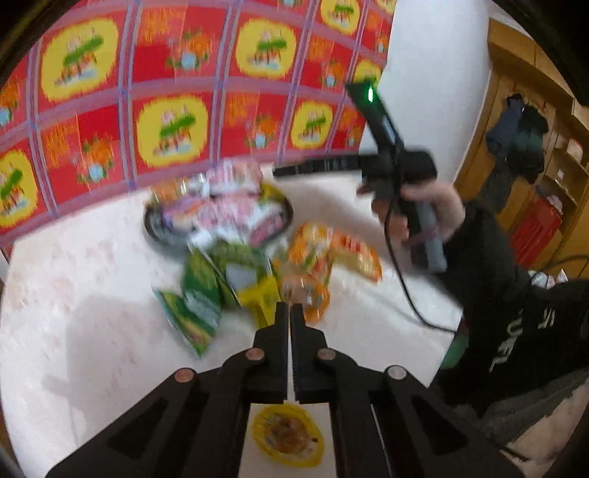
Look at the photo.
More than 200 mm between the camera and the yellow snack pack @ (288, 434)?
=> No.
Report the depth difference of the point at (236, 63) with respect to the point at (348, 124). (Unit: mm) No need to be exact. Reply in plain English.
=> Around -242 mm, I think.
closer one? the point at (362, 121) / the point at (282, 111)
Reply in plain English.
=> The point at (282, 111).
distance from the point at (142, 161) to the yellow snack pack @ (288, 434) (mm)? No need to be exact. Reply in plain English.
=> I get 373 mm.
